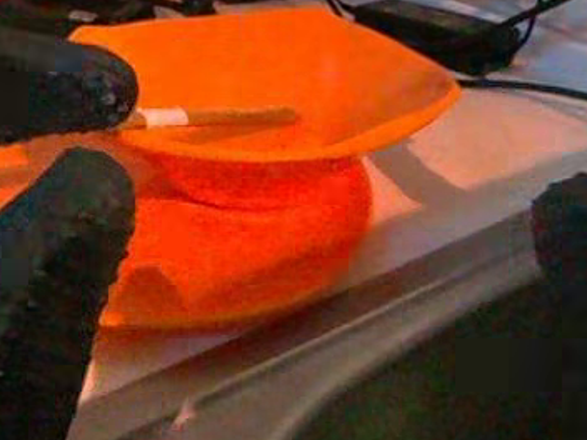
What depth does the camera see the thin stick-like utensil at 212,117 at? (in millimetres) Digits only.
324
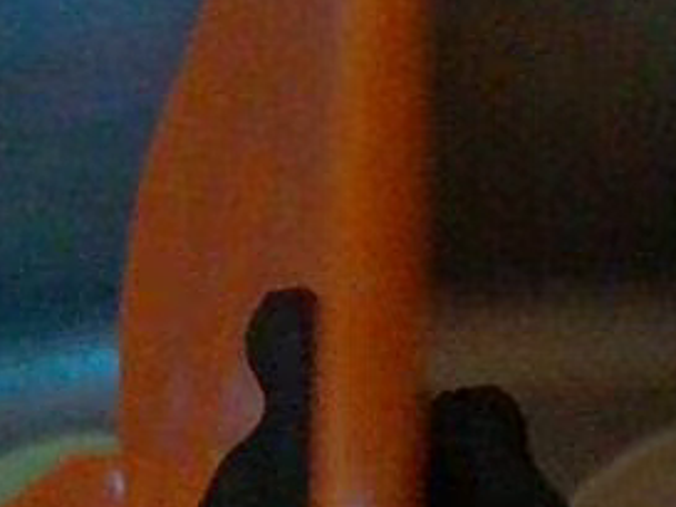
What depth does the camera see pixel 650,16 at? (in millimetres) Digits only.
295
